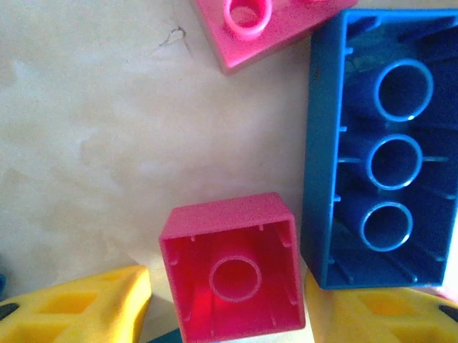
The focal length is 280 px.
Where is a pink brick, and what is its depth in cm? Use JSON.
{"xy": [209, 241], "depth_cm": 8.3}
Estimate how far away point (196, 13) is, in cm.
7.5
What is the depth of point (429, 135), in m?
0.072
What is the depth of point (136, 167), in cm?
8.5
